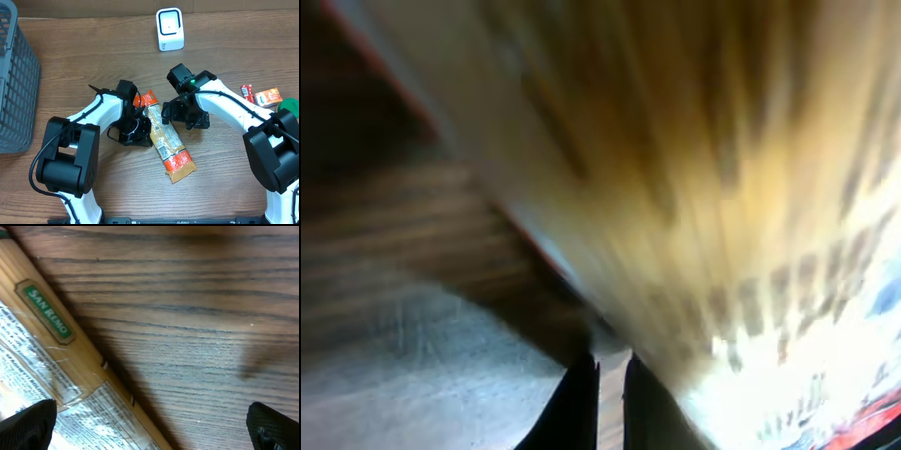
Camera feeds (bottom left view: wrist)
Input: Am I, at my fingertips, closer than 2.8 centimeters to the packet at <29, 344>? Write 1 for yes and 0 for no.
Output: 0
